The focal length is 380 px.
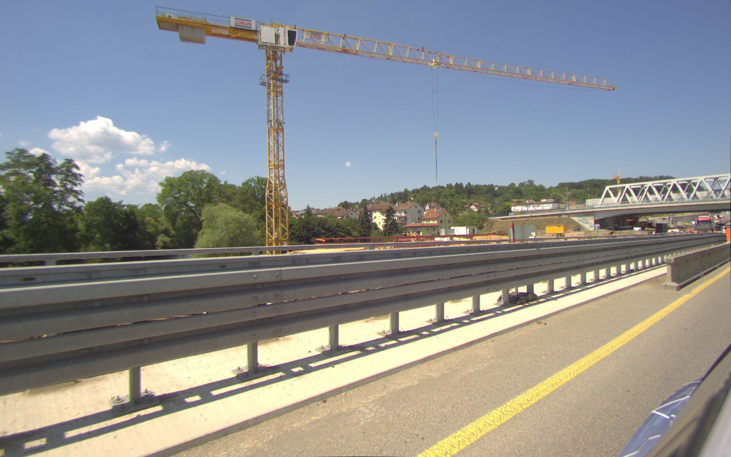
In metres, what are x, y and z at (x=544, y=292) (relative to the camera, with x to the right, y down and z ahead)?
(3.97, 1.42, 8.15)

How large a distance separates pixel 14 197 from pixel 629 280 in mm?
65222

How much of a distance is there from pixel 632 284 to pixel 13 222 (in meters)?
65.3

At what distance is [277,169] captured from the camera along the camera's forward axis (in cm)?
4828

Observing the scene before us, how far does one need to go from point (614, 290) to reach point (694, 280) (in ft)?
13.4

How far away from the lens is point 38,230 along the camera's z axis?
174ft

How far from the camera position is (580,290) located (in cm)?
842

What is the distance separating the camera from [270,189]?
46980 mm

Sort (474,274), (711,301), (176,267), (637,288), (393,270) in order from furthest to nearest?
(637,288) > (711,301) > (474,274) > (393,270) > (176,267)

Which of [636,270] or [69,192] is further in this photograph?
[69,192]

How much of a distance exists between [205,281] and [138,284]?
37.9 meters

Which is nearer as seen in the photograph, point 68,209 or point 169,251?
point 169,251

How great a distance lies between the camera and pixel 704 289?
356 inches

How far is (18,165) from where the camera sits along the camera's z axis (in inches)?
2046

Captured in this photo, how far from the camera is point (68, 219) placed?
5925 centimetres

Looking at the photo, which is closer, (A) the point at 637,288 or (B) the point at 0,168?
(A) the point at 637,288

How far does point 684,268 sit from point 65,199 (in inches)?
2716

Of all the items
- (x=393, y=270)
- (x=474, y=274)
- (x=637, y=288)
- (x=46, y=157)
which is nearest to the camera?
(x=393, y=270)

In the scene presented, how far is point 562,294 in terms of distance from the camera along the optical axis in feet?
26.2

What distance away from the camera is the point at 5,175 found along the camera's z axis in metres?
51.5

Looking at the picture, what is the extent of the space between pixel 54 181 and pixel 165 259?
228 feet

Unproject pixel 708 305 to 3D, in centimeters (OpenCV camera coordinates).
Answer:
(660, 149, 716)

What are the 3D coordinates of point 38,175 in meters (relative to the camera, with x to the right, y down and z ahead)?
(-47.18, -6.90, 55.36)
